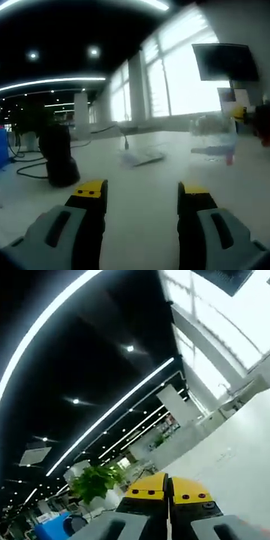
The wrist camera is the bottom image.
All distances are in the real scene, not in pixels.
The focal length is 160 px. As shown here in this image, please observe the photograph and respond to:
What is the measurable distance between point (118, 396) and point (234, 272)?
4043 mm

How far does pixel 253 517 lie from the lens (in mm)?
121

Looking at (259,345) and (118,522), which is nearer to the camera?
(118,522)

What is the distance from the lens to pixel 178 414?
16.288 ft

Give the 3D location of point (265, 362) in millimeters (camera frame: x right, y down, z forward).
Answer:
(1249, -429, 1102)

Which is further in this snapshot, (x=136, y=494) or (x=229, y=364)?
(x=229, y=364)

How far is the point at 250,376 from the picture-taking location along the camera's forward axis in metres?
1.510

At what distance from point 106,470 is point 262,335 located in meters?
1.695

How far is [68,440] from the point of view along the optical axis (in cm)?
442.8

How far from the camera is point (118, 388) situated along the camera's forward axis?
398.6cm

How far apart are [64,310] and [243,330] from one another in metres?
2.270

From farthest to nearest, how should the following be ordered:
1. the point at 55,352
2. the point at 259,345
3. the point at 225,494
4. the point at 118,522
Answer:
the point at 55,352, the point at 259,345, the point at 225,494, the point at 118,522

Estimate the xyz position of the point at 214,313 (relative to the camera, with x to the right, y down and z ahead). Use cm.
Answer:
(88.8, -111.8, 147.6)

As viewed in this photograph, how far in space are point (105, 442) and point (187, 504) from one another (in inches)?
231.42

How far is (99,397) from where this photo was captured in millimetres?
3805

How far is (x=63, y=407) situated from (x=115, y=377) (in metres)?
1.415

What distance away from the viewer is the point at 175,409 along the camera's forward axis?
16.457 ft

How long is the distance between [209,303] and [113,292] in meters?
1.386

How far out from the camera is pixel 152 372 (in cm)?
412.2

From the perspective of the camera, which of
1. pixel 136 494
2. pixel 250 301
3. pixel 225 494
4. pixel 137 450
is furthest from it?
pixel 137 450

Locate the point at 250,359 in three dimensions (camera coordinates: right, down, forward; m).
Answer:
(1.338, -0.553, 1.430)

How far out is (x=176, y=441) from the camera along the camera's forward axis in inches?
45.40

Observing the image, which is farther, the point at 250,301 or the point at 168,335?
the point at 168,335
